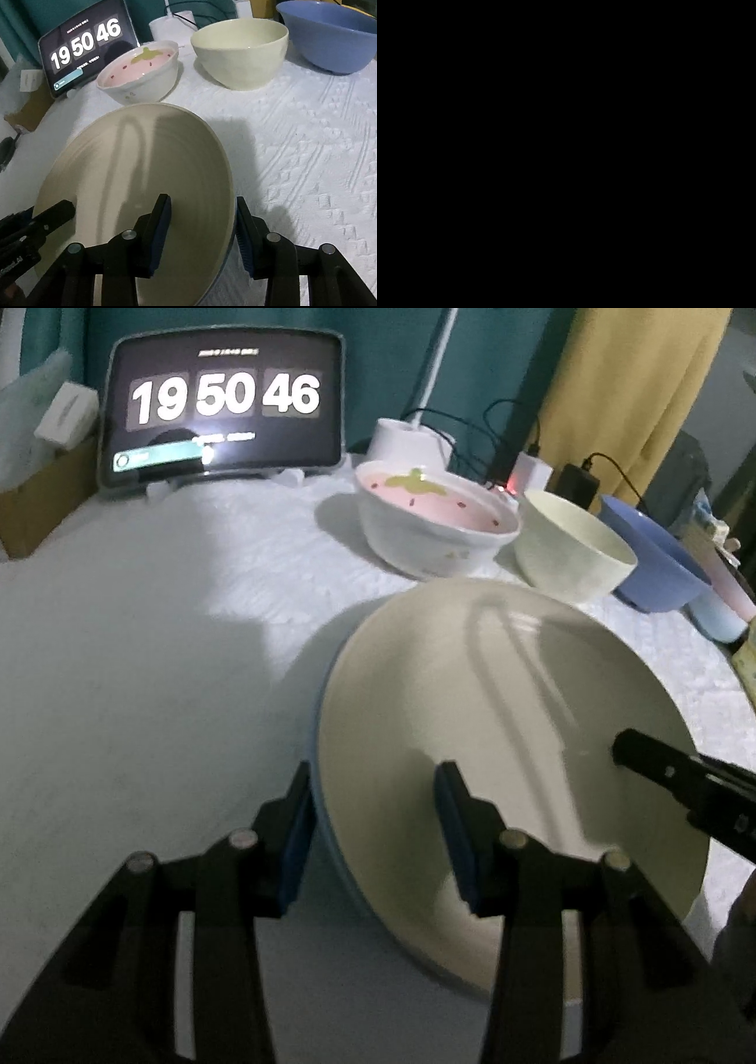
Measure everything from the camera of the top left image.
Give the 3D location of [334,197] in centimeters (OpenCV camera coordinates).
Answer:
(11.0, 3.5, 11.1)

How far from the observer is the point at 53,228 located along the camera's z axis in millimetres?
124

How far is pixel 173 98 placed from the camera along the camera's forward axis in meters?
0.24

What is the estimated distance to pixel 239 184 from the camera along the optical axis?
0.476 ft

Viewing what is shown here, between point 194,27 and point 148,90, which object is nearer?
point 148,90

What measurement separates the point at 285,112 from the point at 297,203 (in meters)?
0.10

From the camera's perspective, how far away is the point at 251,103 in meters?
0.20

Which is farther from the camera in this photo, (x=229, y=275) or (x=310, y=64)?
(x=310, y=64)

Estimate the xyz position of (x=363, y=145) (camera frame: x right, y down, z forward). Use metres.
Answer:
(0.163, -0.006, 0.121)

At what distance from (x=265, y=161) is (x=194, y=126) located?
6.7 cm

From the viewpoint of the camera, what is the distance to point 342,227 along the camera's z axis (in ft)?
0.31

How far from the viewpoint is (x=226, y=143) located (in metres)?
0.17

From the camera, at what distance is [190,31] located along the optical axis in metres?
0.32

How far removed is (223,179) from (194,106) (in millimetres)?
130

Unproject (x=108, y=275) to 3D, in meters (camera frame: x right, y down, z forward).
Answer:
(-0.029, 0.044, 0.053)

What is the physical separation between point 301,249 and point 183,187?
3.60 inches

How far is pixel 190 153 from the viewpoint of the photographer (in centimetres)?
14.3

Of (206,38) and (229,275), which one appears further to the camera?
(206,38)

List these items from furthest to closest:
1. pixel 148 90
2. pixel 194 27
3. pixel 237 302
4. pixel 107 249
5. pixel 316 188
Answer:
pixel 194 27 → pixel 148 90 → pixel 316 188 → pixel 237 302 → pixel 107 249

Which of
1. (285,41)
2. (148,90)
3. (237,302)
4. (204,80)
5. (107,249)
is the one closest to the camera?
(107,249)

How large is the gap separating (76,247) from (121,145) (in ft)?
0.41

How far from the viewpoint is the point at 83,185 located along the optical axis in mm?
172

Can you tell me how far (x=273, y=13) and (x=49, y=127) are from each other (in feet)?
1.72
